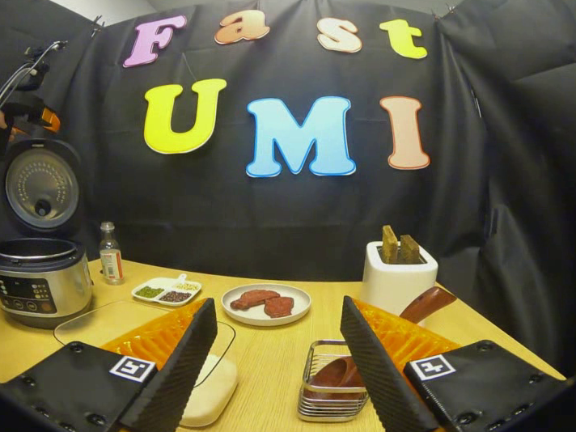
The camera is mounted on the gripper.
Distance of the wooden spoon at [432, 302] from camera < 0.38 m? Yes or no?
yes
Distance of the surface at [471, 186] from camera < 0.56 m? Yes or no?
no
Distance of the surface at [191, 103] from camera < 0.4 m? Yes or no?
no
